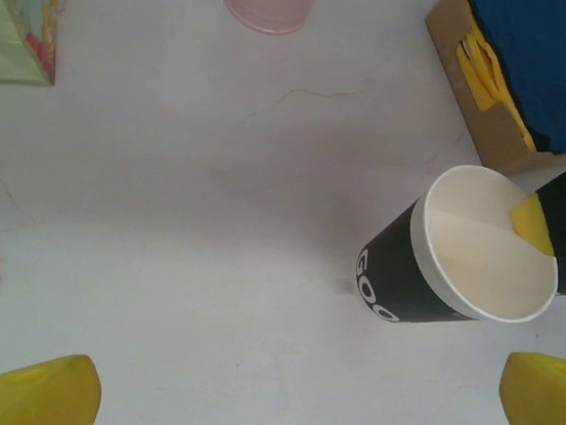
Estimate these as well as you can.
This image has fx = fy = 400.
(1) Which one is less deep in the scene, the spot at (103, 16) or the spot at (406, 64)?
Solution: spot at (103, 16)
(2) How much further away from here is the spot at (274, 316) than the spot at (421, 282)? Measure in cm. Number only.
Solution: 11
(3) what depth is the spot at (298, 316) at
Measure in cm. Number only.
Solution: 32
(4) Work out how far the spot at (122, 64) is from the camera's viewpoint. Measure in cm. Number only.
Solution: 36
